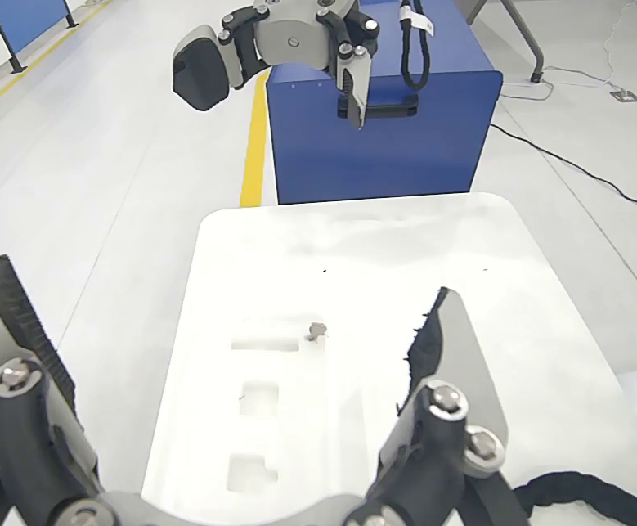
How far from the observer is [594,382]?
554 millimetres

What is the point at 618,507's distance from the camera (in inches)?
16.79

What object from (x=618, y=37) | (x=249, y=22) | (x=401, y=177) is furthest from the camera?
(x=618, y=37)

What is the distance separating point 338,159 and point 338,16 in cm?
56.3

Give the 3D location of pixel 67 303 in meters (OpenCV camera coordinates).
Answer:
(-0.980, 0.161, 1.377)

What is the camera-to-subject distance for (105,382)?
116.2 centimetres

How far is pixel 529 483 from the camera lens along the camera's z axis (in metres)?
0.447

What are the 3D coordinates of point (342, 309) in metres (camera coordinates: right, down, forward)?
(0.036, 0.073, 0.634)

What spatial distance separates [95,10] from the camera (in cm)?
459.2

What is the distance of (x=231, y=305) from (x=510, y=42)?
3.162m

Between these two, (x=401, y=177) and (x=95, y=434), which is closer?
(x=401, y=177)

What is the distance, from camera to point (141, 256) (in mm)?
1554

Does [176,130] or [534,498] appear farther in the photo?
[176,130]

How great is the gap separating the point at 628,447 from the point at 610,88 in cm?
260.9

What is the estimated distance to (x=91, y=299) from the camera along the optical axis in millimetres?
1391

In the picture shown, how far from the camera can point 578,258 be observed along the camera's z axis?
1573 millimetres

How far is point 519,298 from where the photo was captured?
65.2 centimetres

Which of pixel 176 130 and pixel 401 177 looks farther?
pixel 176 130

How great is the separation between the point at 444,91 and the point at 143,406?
112.3 centimetres

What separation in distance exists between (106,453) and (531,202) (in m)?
1.844

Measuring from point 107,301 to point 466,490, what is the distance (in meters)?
1.552

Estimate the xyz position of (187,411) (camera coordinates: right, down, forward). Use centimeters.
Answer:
(-16.5, 19.2, 47.7)

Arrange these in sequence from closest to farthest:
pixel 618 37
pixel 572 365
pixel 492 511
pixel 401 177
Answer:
pixel 492 511 → pixel 572 365 → pixel 401 177 → pixel 618 37
